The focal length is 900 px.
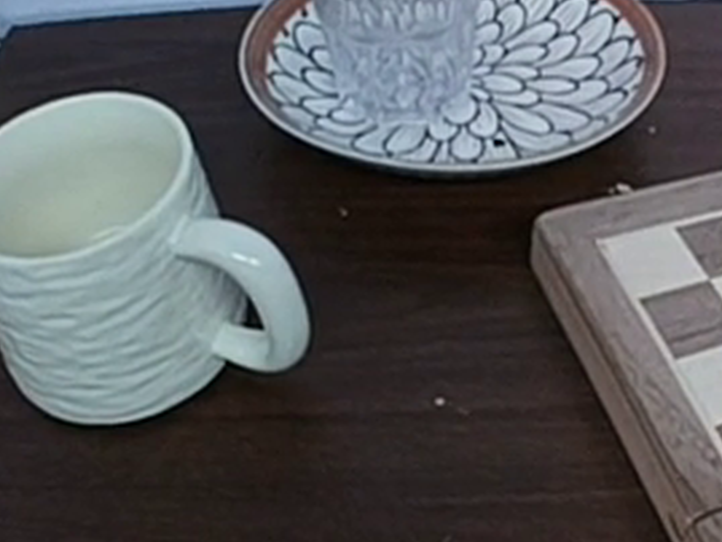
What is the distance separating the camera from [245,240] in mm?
289

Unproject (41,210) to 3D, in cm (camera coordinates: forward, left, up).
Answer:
(33.8, 12.5, 2.3)

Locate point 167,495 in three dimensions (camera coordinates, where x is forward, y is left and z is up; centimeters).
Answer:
(30.7, 6.8, -7.9)

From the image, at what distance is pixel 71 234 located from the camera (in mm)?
348

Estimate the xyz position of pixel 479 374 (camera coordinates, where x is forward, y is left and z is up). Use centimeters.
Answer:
(33.3, -4.4, -3.9)

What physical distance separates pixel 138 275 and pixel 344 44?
0.163m

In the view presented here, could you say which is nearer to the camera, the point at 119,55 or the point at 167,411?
the point at 167,411

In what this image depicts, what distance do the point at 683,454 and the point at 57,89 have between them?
0.389 m

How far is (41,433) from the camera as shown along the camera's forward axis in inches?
12.97

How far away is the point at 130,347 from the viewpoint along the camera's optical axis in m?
0.301

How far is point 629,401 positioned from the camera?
0.961 feet

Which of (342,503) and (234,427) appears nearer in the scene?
(342,503)

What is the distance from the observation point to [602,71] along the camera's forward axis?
1.418 ft

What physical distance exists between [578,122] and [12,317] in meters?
0.264

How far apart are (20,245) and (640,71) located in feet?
0.945

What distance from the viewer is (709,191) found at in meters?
0.356

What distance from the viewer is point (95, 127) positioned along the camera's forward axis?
33.2 cm

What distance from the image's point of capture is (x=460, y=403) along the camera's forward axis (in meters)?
0.326

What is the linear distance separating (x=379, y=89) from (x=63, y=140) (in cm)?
15.1

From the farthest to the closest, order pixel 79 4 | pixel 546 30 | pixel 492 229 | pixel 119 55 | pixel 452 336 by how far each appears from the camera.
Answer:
pixel 79 4
pixel 119 55
pixel 546 30
pixel 492 229
pixel 452 336

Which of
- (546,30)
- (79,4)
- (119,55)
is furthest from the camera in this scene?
(79,4)

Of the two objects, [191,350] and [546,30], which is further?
[546,30]

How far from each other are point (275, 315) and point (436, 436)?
0.073 meters
